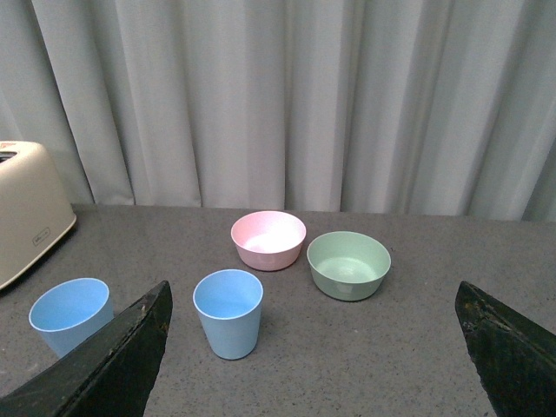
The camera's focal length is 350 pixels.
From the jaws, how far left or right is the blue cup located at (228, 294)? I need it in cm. Left: 7.0 cm.
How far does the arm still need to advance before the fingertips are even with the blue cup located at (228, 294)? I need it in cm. 24.2 cm.
